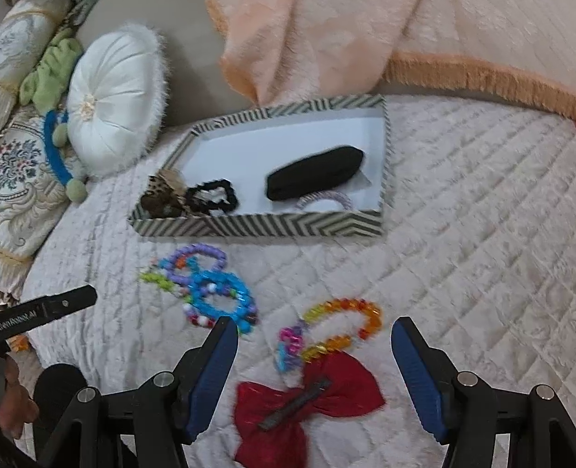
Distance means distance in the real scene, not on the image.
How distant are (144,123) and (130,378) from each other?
49.5 centimetres

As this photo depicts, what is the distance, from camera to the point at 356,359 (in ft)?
0.609

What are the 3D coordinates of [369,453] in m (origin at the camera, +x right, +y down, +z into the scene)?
(0.050, 0.141, 0.138)

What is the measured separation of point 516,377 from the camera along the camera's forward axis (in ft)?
0.435

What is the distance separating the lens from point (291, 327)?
220mm

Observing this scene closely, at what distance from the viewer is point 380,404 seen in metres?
0.149

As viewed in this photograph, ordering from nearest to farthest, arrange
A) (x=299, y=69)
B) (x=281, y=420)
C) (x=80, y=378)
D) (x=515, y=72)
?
(x=281, y=420) < (x=80, y=378) < (x=515, y=72) < (x=299, y=69)

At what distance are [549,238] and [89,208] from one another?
2.565 feet

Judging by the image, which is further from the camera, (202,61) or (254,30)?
(202,61)

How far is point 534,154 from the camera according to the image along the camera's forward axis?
248 mm

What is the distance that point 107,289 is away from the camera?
0.330 meters

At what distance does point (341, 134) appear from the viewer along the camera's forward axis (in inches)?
14.64

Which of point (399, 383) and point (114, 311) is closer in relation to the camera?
point (399, 383)

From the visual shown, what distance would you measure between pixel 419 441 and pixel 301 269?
0.572 feet

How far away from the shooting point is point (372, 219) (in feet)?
0.764

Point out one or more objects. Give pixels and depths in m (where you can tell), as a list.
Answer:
- striped tray [261,224]: 0.277 m
- silver band [326,195]
- orange bead bracelet [340,323]
- white round cushion [116,102]: 0.487 m
- peach fringed blanket [424,14]
- red bow clip [303,406]: 0.157 m

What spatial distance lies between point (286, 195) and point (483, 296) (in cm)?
21.4

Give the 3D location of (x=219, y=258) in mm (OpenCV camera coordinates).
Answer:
(-71, 25, 289)
